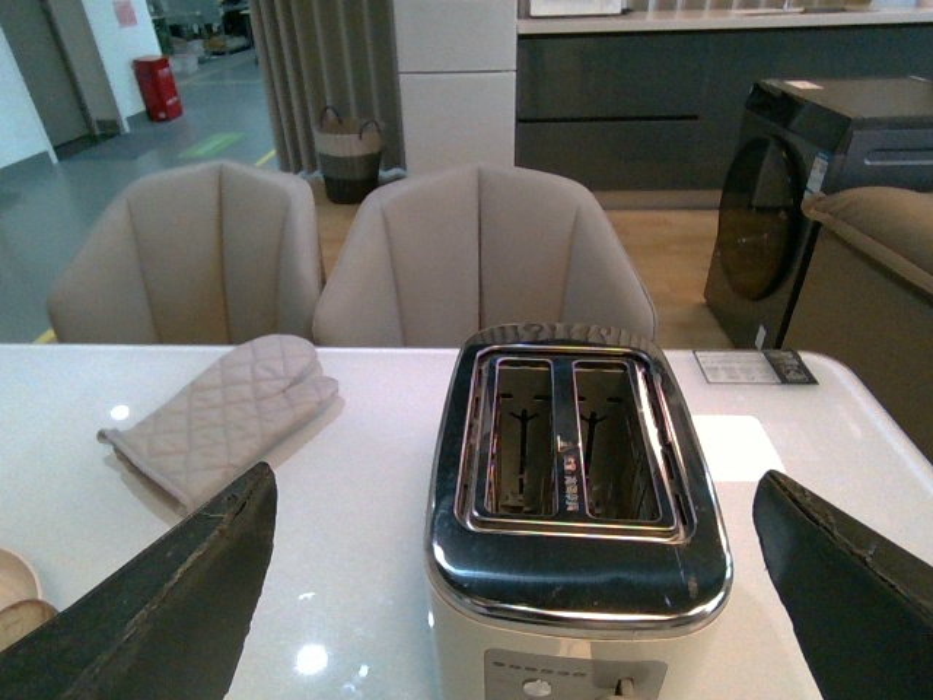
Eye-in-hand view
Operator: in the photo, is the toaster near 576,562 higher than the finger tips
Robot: no
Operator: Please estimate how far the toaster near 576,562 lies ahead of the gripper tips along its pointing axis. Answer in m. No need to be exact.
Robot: 0.11 m
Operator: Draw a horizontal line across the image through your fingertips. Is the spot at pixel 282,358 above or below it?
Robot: above
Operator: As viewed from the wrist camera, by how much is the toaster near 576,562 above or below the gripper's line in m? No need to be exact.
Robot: 0.15 m down
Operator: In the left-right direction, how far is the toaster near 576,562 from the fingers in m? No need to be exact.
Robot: 0.04 m to the right
